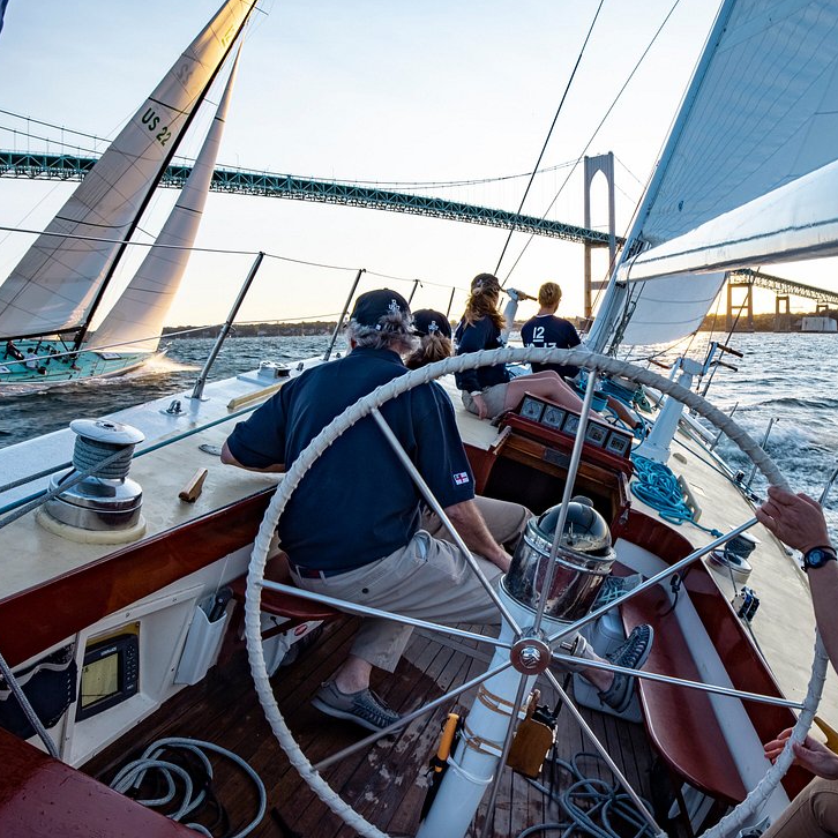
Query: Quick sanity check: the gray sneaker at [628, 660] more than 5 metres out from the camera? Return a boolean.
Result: false
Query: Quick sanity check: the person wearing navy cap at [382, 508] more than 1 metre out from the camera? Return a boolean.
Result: true
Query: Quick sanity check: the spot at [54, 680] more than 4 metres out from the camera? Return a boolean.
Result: false
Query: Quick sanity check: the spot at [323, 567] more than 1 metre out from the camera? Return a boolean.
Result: true
